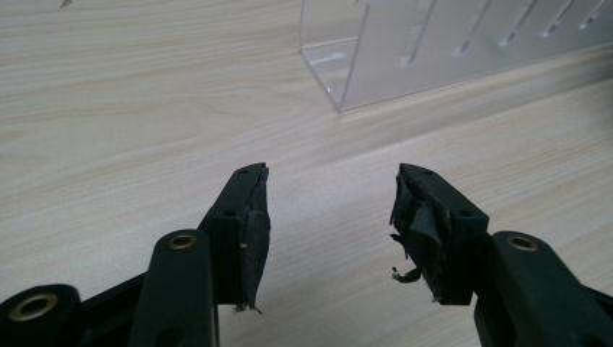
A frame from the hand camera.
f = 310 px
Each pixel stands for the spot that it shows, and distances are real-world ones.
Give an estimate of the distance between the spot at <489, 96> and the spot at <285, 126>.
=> 0.148m
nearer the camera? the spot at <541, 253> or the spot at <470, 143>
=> The spot at <541, 253>
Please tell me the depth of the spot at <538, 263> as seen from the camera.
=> 0.060m
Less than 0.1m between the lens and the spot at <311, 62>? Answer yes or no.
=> No
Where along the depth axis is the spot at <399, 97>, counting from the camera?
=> 0.207m
